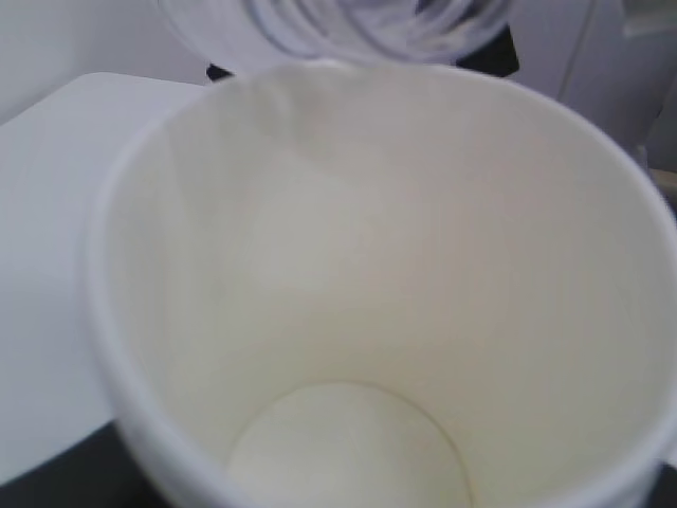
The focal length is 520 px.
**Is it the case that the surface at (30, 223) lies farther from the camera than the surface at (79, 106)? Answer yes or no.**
no

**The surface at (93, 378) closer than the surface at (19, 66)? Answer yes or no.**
yes

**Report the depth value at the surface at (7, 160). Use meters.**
0.486m

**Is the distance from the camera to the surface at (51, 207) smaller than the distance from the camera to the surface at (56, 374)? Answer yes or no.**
no

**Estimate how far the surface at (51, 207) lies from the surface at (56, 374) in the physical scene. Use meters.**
0.176m

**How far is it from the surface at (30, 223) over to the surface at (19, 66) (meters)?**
0.236m

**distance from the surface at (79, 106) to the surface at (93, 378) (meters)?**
0.383m

